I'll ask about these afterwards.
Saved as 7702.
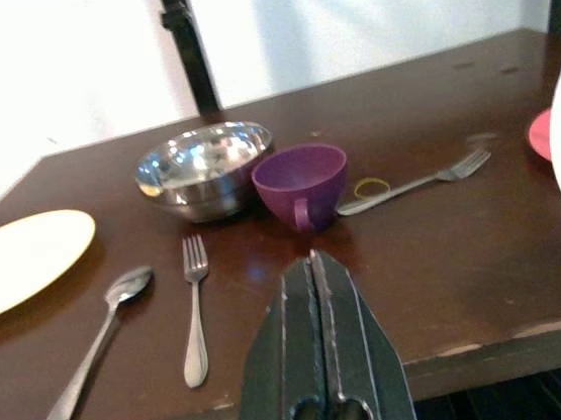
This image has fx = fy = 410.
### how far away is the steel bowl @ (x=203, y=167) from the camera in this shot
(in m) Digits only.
0.486

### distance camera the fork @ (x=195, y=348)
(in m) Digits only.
0.310

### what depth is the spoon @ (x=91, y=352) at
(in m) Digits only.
0.328

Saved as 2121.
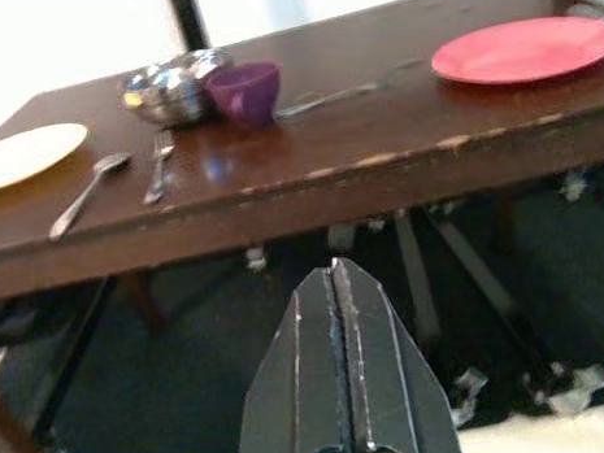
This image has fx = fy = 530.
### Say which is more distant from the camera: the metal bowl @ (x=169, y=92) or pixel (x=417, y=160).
metal bowl @ (x=169, y=92)

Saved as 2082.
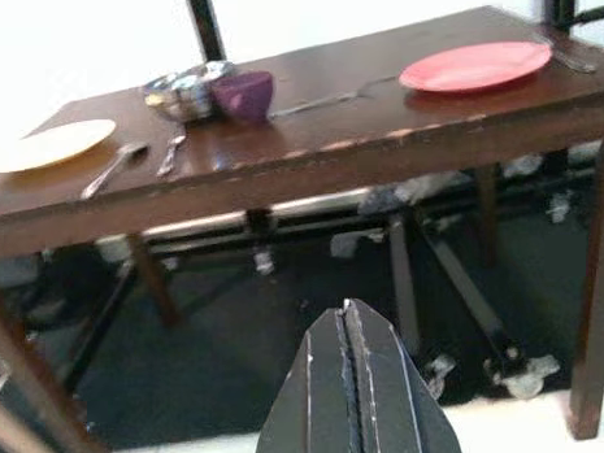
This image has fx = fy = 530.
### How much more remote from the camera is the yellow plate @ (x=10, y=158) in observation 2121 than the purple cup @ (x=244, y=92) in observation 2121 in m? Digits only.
0.126

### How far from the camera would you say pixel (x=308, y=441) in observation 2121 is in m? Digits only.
0.068

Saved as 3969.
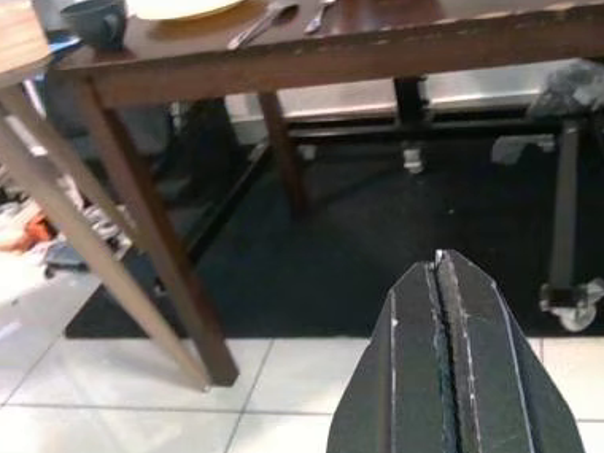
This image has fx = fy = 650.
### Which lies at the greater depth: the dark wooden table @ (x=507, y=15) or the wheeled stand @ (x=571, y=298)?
wheeled stand

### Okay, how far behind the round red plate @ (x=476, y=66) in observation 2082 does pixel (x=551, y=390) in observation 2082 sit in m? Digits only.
0.249

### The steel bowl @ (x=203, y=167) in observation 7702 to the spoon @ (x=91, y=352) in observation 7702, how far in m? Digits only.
0.240

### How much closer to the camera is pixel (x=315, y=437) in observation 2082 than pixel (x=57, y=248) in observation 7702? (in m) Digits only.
0.398

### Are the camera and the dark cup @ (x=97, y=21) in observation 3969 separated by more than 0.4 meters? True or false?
True.

